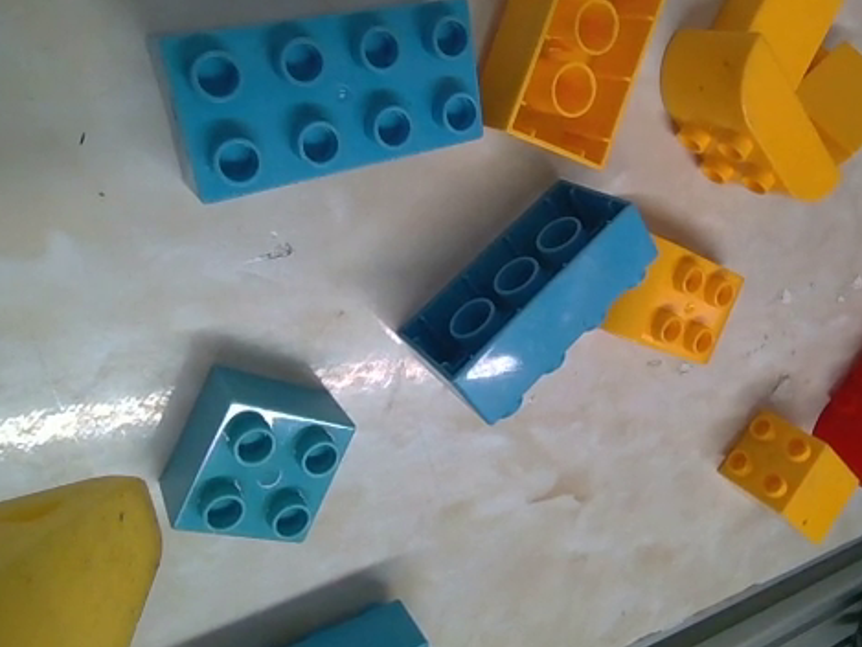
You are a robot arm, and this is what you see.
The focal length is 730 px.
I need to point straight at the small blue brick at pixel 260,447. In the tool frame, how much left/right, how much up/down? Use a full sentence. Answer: It's 0.057 m to the left and 0.035 m down in the gripper's frame.
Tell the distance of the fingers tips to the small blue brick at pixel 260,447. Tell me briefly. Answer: Distance is 0.086 m.
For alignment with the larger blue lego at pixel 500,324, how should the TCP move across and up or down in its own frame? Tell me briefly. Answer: It's 0.004 m to the left and 0.024 m down.
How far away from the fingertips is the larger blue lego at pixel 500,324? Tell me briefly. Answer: Estimated at 0.092 m.
